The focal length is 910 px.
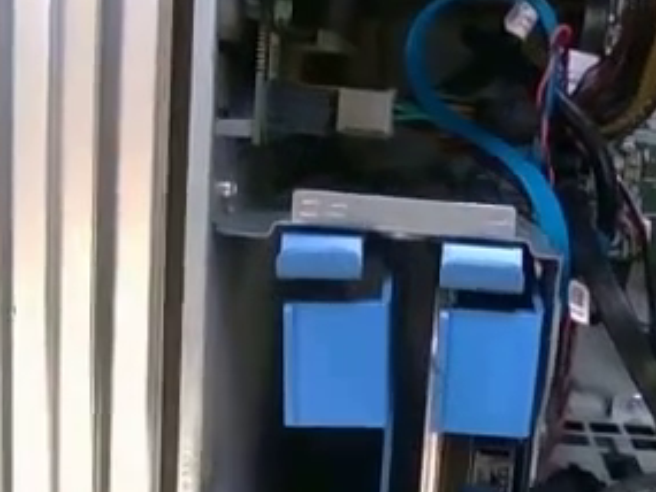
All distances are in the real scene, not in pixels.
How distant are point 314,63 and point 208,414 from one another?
8.3cm

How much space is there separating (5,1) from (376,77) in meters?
0.174

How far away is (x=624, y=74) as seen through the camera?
0.233m

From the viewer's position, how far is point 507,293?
0.184 m

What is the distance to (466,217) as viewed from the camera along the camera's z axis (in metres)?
0.178

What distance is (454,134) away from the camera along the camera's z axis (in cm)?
23.4

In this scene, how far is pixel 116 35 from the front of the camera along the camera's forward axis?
0.344m

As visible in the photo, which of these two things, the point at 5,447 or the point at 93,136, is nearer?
the point at 93,136

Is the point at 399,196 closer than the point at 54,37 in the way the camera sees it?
Yes

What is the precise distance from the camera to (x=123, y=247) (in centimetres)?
35.7

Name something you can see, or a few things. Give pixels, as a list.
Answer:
- blue cable [420, 56]

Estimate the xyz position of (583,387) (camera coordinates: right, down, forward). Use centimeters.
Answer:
(9.5, 5.3, 32.9)

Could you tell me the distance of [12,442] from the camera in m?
0.376

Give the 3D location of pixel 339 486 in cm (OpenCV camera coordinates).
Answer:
(0.4, 8.0, 30.5)

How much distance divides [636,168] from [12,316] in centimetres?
24.1

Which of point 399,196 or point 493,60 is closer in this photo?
point 399,196

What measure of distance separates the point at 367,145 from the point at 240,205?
5.4cm

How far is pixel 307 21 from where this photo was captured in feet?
0.674
